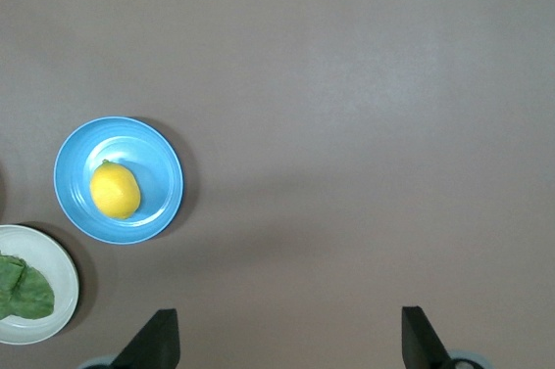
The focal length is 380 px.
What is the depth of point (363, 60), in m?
0.58
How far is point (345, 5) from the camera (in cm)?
56.7
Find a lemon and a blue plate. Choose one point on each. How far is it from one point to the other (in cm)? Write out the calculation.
Lemon: pixel (114, 188), depth ≈ 54.0 cm
Blue plate: pixel (125, 141), depth ≈ 58.7 cm
Offset in the image plane ≈ 7.2 cm
Depth offset = 58.7 − 54.0 = 4.7 cm
Distance = √(offset in the image plane² + depth offset²) = √(7.2² + 4.7²) = 8.6 cm
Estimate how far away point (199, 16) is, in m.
0.57
